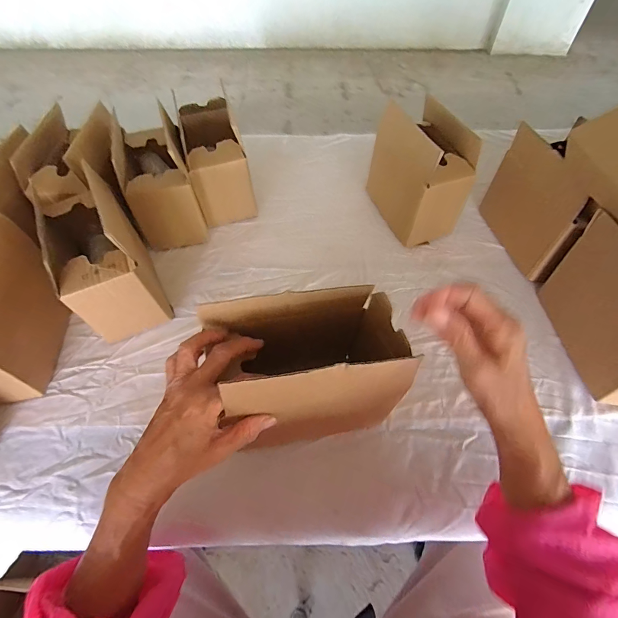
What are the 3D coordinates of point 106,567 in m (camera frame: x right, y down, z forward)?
(-0.148, 0.189, 0.253)

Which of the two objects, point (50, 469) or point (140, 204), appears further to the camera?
point (140, 204)

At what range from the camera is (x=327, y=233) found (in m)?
0.60

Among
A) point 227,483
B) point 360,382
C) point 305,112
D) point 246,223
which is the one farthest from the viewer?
point 305,112

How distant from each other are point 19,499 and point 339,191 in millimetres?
637

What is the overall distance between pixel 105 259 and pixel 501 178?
23.64 inches

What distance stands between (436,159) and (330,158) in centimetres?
32.3

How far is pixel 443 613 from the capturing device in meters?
0.42

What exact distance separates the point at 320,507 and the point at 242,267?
0.36 m

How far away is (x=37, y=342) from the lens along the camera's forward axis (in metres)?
0.43

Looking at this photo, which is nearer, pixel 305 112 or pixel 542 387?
pixel 542 387

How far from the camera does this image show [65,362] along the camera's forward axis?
47.4 centimetres

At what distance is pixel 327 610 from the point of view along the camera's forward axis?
2.749 feet

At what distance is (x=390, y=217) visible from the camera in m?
0.59

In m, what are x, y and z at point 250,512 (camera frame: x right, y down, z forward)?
(-0.063, 0.220, 0.375)

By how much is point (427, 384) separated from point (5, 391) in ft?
1.67

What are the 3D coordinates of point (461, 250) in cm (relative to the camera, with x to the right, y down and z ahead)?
(25.6, -9.8, 58.2)

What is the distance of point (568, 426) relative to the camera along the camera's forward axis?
41.7 centimetres

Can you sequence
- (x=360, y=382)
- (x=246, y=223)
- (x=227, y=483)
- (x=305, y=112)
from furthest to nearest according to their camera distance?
(x=305, y=112) → (x=246, y=223) → (x=227, y=483) → (x=360, y=382)

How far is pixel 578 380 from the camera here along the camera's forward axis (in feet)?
1.47

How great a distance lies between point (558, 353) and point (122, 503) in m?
0.53

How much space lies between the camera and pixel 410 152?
49.7cm

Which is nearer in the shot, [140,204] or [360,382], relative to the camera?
[360,382]
